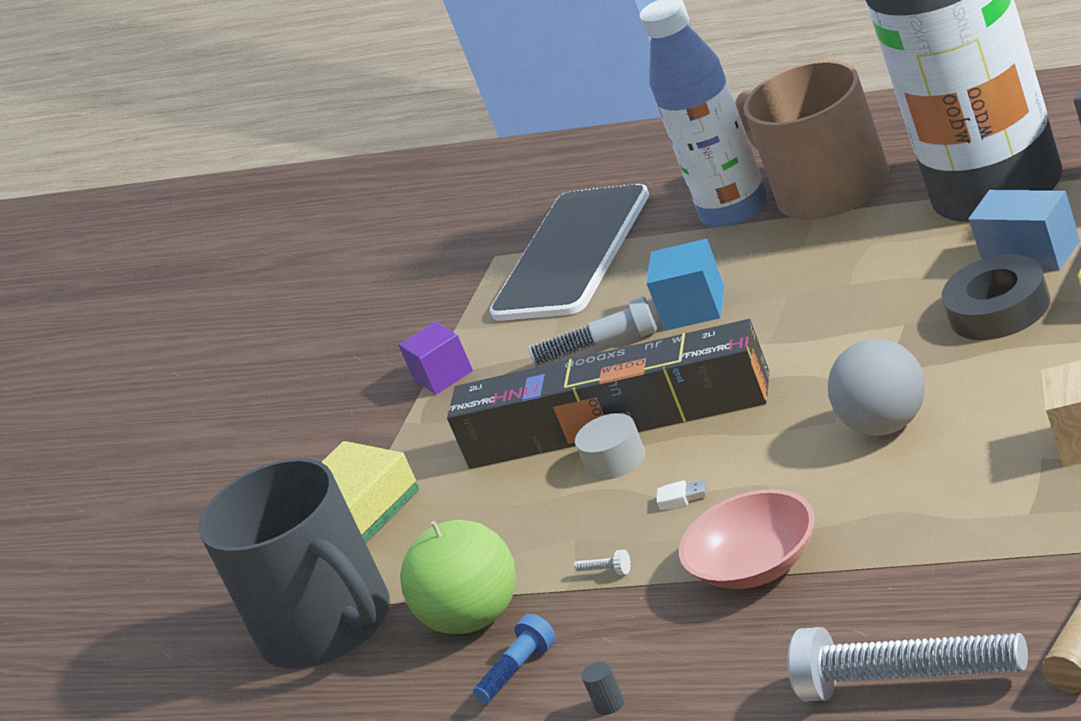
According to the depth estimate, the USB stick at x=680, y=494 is 1.73 meters from the camera.
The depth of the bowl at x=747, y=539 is 1.67 meters.
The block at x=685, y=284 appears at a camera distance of 1.88 meters.
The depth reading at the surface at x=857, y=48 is 3.54 meters.
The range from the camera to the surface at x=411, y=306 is 2.05 meters.
